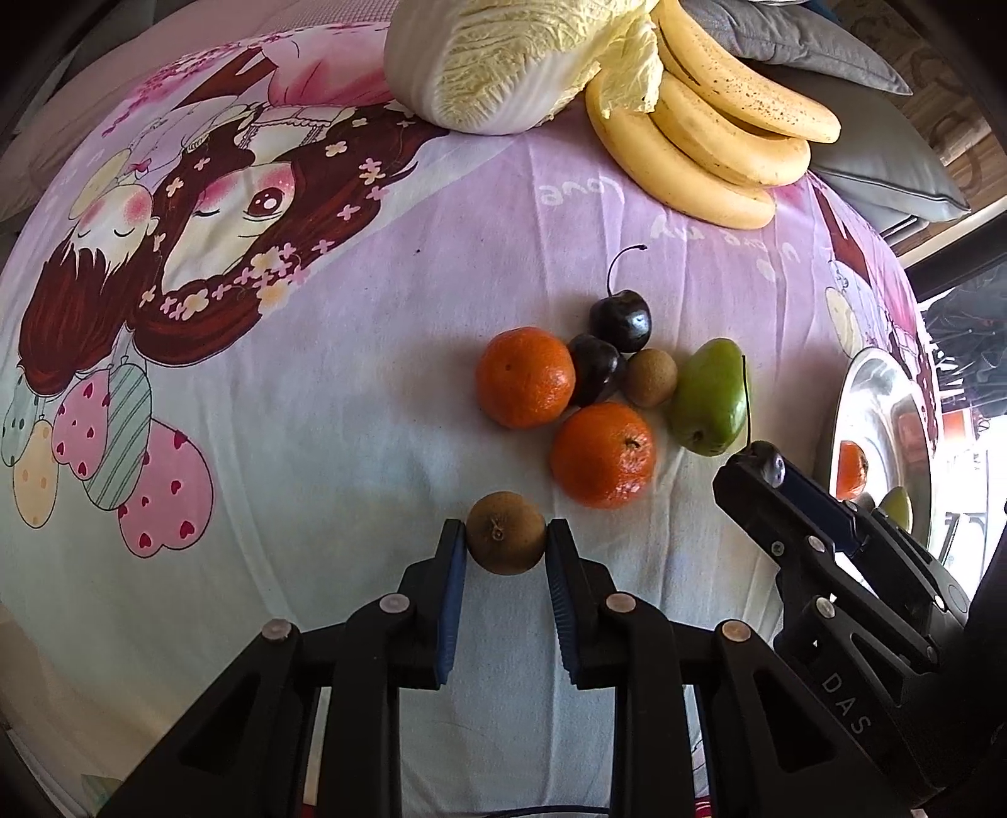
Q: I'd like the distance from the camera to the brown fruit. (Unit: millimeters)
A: Roughly 111 millimetres
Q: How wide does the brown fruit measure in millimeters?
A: Roughly 24 millimetres
